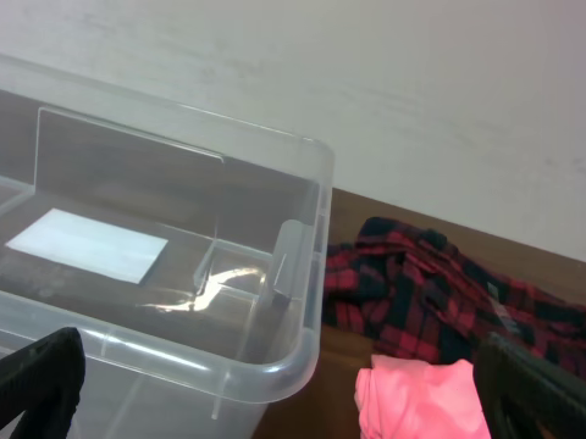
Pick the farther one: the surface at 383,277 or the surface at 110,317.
The surface at 383,277 is more distant.
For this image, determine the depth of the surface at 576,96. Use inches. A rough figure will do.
Its depth is about 21 inches.
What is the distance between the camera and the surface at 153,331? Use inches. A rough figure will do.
The depth is 12 inches.
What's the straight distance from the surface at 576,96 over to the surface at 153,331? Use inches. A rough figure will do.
Around 23 inches, point to point.
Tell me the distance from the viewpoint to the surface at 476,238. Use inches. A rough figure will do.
The camera is 24 inches from the surface at 476,238.
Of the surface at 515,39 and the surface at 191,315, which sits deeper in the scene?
The farther one is the surface at 515,39.
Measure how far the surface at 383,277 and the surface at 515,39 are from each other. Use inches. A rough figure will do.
roughly 14 inches
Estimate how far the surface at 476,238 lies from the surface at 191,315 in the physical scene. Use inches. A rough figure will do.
That's roughly 18 inches.
